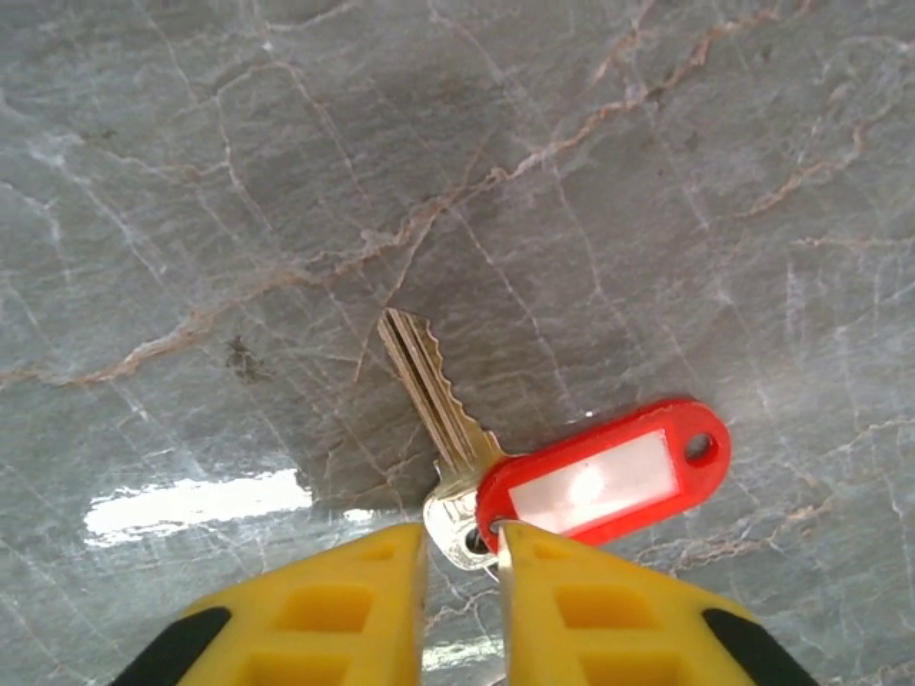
(1) Cropping steadily from the left border, which object starts losing pixels first: the red tag at <644, 468> or the key at <468, 449>?
Solution: The key
(2) If sunlight bounced off a mirror at the key at <468, 449> and landed on the red tag at <644, 468>, which way in the frame would the reflected light travel, left or right?
Solution: Right
